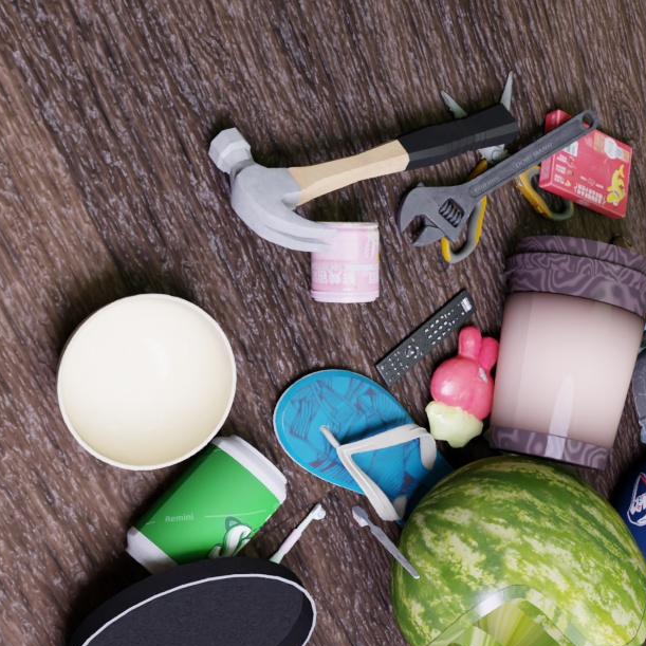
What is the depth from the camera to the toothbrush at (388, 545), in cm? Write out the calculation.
Opposite edges: (352, 507), (416, 578)
Physical size across the view ≈ 9.5 cm
Size in the image = √((416 − 352)² + (578 − 507)²) = 96 px
Focal length ≈ 970 px
Distance = focal length × physical size ÷ size in the image = 970 × 9.5 ÷ 96 = 96.0 cm
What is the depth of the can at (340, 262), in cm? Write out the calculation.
Opposite edges: (345, 222), (345, 303)
Physical size across the view ≈ 8.0 cm
Size in the image = 303 − 222 = 81 px
Distance = focal length × physical size ÷ size in the image = 970 × 8.0 ÷ 81 = 95.8 cm
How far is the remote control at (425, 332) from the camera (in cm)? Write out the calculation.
Opposite edges: (380, 377), (472, 298)
Physical size across the view ≈ 13.1 cm
Size in the image = √((472 − 380)² + (377 − 298)²) = 121 px
Distance = focal length × physical size ÷ size in the image = 970 × 13.1 ÷ 121 = 105.0 cm
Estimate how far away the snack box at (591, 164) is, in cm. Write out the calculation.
Opposite edges: (548, 113), (624, 216)
Physical size across the view ≈ 14.9 cm
Size in the image = √((624 − 548)² + (216 − 113)²) = 128 px
Distance = focal length × physical size ÷ size in the image = 970 × 14.9 ÷ 128 = 112.9 cm
